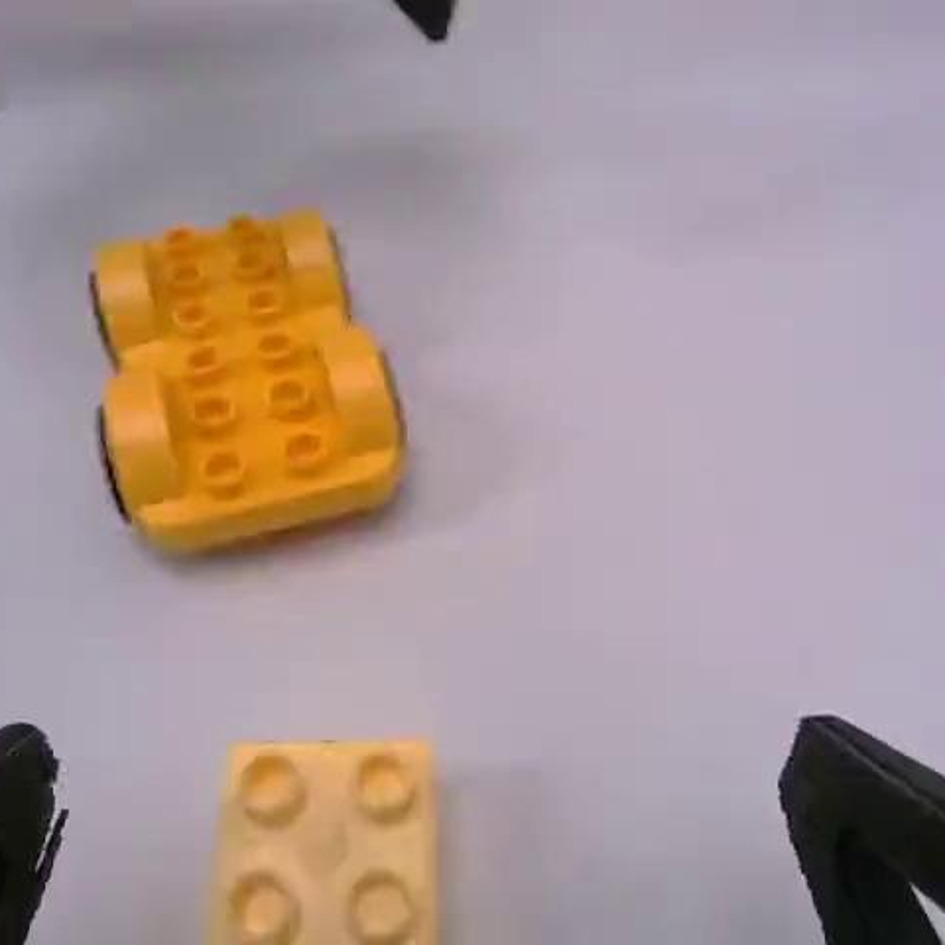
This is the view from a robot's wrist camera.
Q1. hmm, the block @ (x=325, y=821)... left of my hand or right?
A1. left

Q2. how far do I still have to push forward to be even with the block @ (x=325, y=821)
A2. 0.9 cm

